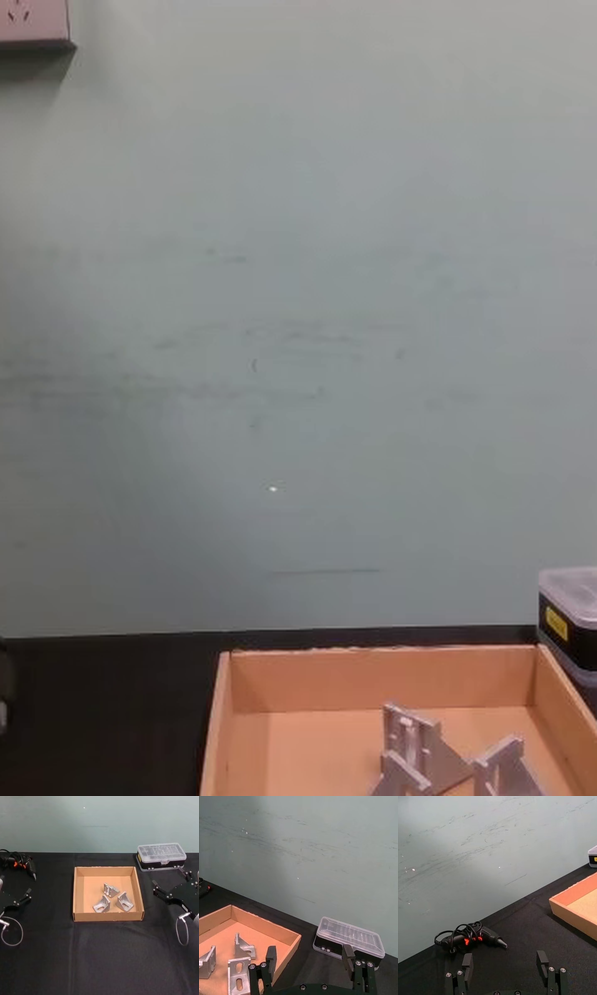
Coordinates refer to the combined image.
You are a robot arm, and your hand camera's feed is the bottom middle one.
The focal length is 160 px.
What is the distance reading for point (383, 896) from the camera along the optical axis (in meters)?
0.643

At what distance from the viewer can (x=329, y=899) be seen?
0.736 m

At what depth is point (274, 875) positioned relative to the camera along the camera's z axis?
810mm

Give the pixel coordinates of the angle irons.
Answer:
(243,946)

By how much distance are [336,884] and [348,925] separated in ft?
0.995

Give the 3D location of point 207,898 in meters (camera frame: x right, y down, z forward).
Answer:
(-0.281, 0.010, 0.496)

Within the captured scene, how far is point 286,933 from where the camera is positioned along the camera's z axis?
0.377m

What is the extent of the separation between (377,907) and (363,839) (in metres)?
0.277

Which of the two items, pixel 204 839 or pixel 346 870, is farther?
pixel 204 839

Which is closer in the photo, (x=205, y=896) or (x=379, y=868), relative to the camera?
(x=205, y=896)

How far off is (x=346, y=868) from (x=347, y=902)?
0.482 feet

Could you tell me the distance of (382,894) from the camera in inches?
25.31

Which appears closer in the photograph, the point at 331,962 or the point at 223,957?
the point at 223,957

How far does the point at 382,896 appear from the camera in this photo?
64.5 centimetres

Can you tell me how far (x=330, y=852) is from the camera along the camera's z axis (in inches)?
26.57

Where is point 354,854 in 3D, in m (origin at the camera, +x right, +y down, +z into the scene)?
(0.221, -0.159, 0.643)

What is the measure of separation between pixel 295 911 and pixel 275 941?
1.451 feet

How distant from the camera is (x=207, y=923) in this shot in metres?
0.357

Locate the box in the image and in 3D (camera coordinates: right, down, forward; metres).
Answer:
(289, 941), at (-0.022, 0.108, 0.380)
